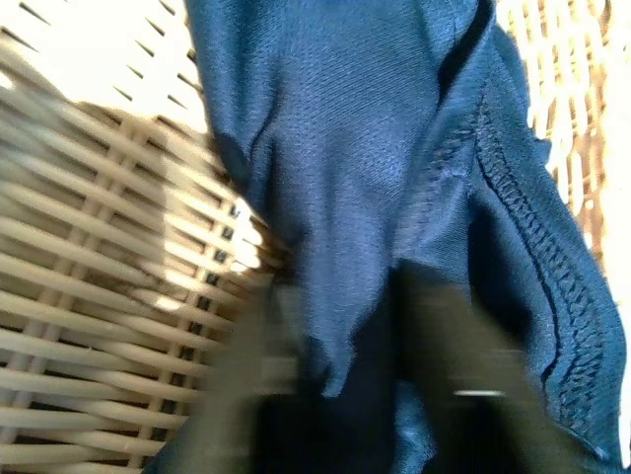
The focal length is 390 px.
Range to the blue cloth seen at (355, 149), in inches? I'd estimate 3.5 inches.
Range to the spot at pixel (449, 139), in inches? I'd estimate 4.1 inches.
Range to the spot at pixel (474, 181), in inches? I'd estimate 4.2 inches.
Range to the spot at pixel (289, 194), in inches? I'd estimate 3.4 inches.
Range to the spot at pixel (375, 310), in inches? I'd estimate 3.5 inches.
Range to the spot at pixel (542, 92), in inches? I'd estimate 5.8 inches.
